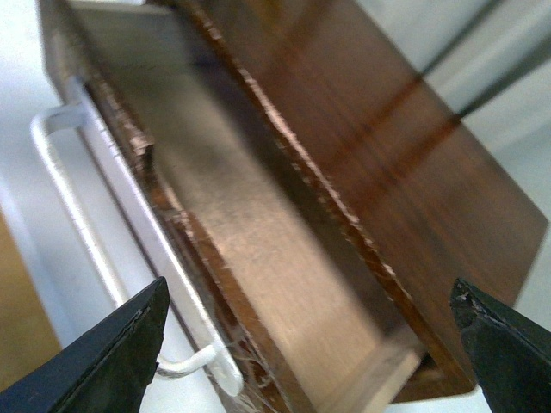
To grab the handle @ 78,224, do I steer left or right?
Left.

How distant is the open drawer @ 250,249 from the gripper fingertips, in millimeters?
About 160 millimeters.

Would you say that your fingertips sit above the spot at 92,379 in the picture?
Yes.

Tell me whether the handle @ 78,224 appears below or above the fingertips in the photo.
Above.

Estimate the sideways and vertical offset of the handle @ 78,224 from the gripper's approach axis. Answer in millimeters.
110 millimeters left, 24 millimeters down.

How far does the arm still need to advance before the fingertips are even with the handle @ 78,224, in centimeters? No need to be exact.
About 7 centimeters.

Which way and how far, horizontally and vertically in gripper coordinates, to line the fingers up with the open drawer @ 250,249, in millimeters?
27 millimeters left, 85 millimeters down.

